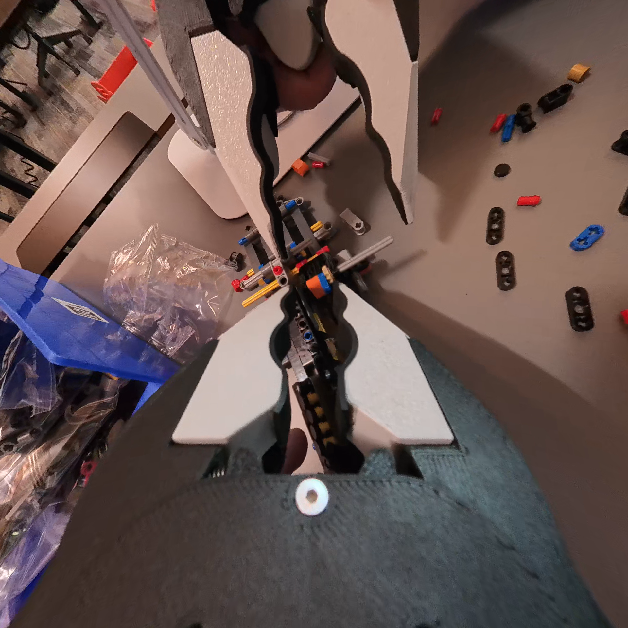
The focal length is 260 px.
> Between point [210, 213] and point [616, 237], which is further from where the shot was taken? Answer in a sentence.
Point [210, 213] is deeper.
> Which has more distance from the camera: point [571, 25] or point [109, 45]? Answer in a sentence.
My answer is point [109, 45].
> distance camera point [275, 368]
Tell me briefly.
Looks like 8.2cm.
> Is point [311, 402] less than 11cm away from where the picture was taken? True or false?
false
> What's the distance to point [121, 281] from the camera position? Answer in a sentence.
I'd say 24.9cm.
